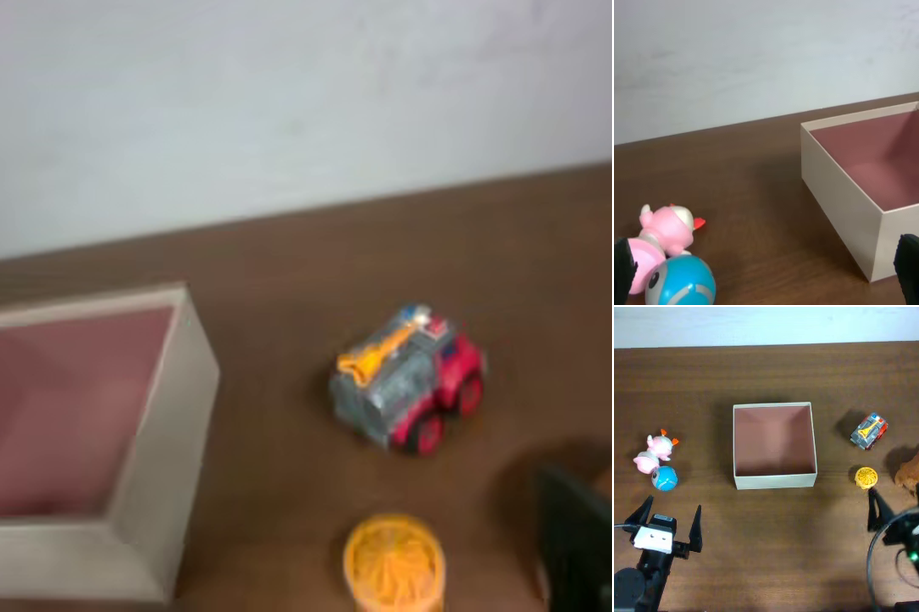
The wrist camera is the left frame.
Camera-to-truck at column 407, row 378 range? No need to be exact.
0.33 meters
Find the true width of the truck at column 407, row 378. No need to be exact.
0.09 meters
